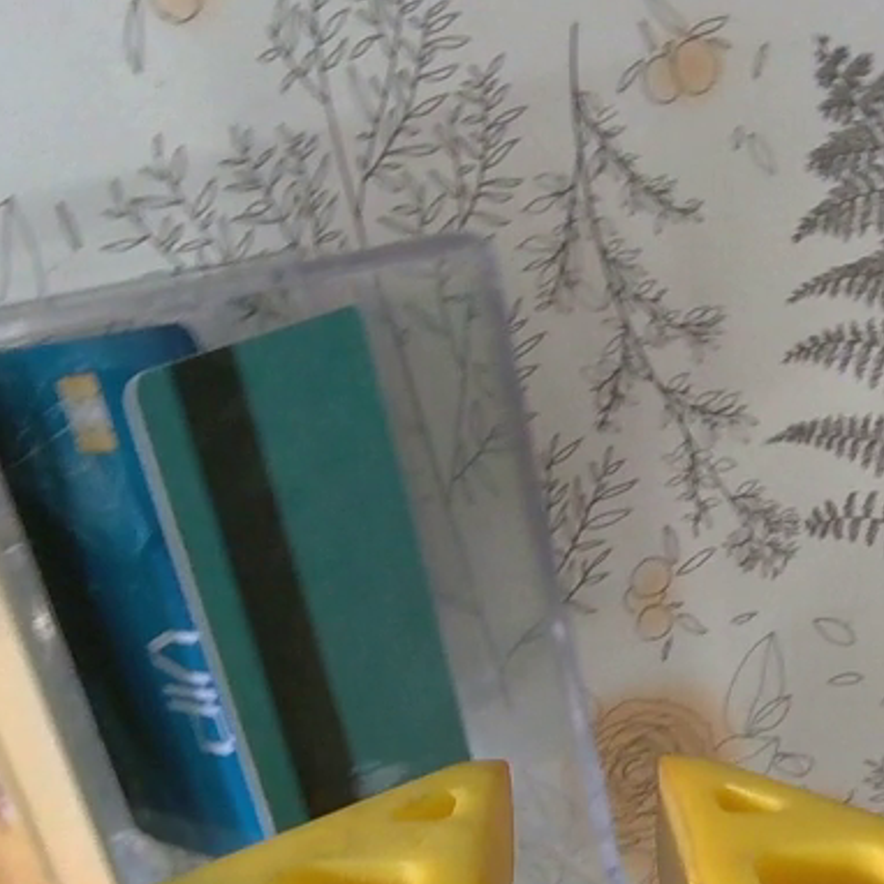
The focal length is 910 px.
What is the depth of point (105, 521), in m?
0.13
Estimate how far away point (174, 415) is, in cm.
11.3
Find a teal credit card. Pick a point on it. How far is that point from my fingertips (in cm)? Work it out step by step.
Where the fingertips would meet: at (587, 799), depth ≈ 9.3 cm
Teal credit card: at (269, 445), depth ≈ 12.1 cm
Ahead = object depth - fingertip depth = 12.1 - 9.3 = 2.8 cm
Right of the fingertips ≈ -4.2 cm
Down from the fingertips ≈ -3.7 cm
Total distance = √(ahead² + right² + down²) = √(2.8² + (-4.2)² + (-3.7)²) = 6.3 cm
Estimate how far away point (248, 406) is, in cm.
11.9
